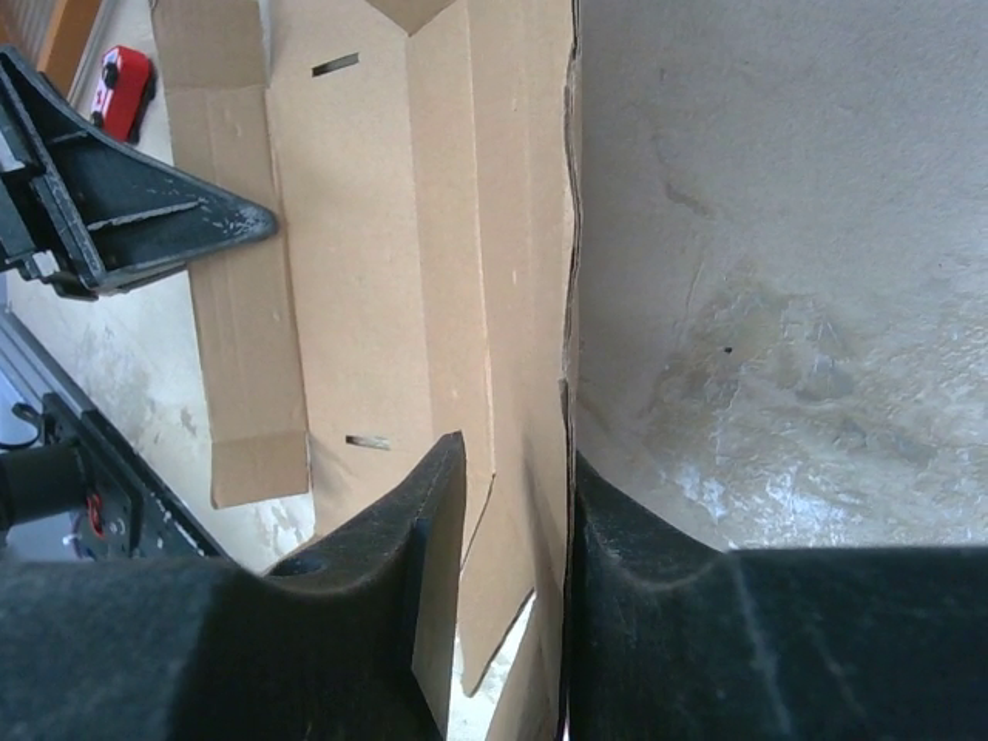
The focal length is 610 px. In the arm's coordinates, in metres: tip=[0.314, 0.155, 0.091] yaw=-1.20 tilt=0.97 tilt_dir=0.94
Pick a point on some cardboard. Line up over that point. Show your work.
Cardboard: pixel (210, 57)
Where the gripper would land: (644, 400)
Error right in the image: about -0.200 m
Error up in the image: about 0.148 m
Image right, in the arm's axes = (cos(yaw), sin(yaw)) = (cos(-1.20), sin(-1.20)) = (0.362, -0.932)
Image up, in the arm's axes = (-sin(yaw), cos(yaw)) = (0.932, 0.362)
Move = error right * image right + error up * image up = -0.200 * (0.362, -0.932) + 0.148 * (0.932, 0.362) = (0.066, 0.240) m
Goal = tip + move = (0.314, 0.155) + (0.066, 0.240) = (0.380, 0.395) m
Distance to move = sqrt(0.066^2 + 0.240^2) = 0.249 m
Lined up before the move (within 0.02 m)? 0.249 >= 0.02, so no
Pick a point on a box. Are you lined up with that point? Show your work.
Box: pixel (417, 138)
Where the gripper would land: (644, 400)
Error right in the image: about -0.098 m
Error up in the image: about 0.102 m
Image right, in the arm's axes = (cos(yaw), sin(yaw)) = (cos(-1.20), sin(-1.20)) = (0.362, -0.932)
Image up, in the arm's axes = (-sin(yaw), cos(yaw)) = (0.932, 0.362)
Move = error right * image right + error up * image up = -0.098 * (0.362, -0.932) + 0.102 * (0.932, 0.362) = (0.060, 0.128) m
Goal = tip + move = (0.314, 0.155) + (0.060, 0.128) = (0.374, 0.283) m
Distance to move = sqrt(0.060^2 + 0.128^2) = 0.141 m
Lined up (within 0.02 m)? 0.141 >= 0.02, so no
